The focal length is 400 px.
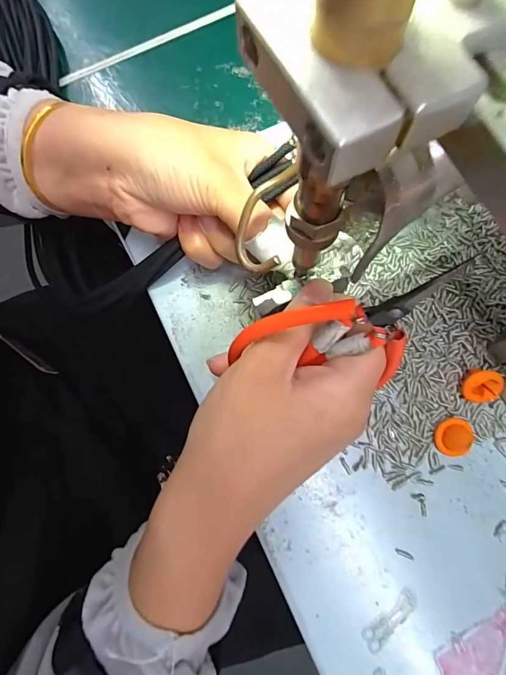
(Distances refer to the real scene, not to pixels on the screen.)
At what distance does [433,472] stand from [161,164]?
0.202 m

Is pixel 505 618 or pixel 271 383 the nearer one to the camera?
pixel 271 383

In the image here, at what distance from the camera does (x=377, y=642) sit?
19.4 centimetres

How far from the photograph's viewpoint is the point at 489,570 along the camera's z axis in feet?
0.655

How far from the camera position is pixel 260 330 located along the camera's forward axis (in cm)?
16.2

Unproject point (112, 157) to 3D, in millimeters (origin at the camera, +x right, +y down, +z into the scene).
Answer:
(-64, -82, 182)

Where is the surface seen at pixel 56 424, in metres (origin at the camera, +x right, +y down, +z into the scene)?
(-0.156, 0.068, 0.331)

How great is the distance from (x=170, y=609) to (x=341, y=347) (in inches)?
4.86

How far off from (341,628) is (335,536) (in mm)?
39

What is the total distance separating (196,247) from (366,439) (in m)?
0.135

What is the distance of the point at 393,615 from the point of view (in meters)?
0.196

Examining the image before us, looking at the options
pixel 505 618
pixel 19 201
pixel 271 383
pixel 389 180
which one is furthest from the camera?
pixel 19 201

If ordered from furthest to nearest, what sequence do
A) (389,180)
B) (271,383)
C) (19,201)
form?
(19,201), (271,383), (389,180)

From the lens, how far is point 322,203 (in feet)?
0.389

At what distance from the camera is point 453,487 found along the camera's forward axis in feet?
0.684

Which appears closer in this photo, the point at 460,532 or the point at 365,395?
the point at 365,395

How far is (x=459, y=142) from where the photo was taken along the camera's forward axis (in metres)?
0.084

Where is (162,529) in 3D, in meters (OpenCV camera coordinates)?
(-0.035, 0.074, 0.162)

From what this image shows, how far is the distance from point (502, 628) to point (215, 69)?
1.252ft

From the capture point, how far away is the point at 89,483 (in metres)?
0.308

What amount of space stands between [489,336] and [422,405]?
5.6 cm

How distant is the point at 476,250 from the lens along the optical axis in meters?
0.234

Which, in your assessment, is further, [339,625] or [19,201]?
[19,201]
